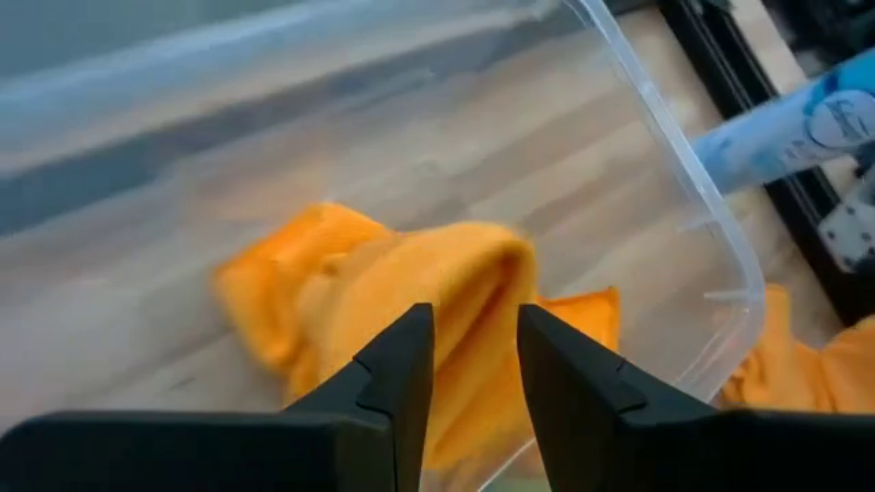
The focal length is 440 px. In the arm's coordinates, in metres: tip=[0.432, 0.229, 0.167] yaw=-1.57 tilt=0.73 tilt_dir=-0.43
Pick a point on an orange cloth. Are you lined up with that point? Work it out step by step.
Orange cloth: at (790, 376)
Going straight down, the gripper lands at: (358, 362)
Error right in the picture ≈ 0.336 m
Error up in the picture ≈ -0.007 m
Picture right, in the arm's axes = (cos(yaw), sin(yaw)) = (cos(-1.57), sin(-1.57)) = (0.001, -1.000)
Picture up, in the arm's axes = (-sin(yaw), cos(yaw)) = (1.000, 0.001)
Move = error right × picture right + error up × picture up = 0.336 × (0.001, -1.000) + (-0.007) × (1.000, 0.001) = (-0.007, -0.336) m
Target = tip + move = (0.432, 0.229) + (-0.007, -0.336) = (0.425, -0.107) m
Length of the move = √((-0.007)² + (-0.336)²) = 0.336 m
Lined up (within 0.02 m)? 0.336 ≥ 0.02, so no
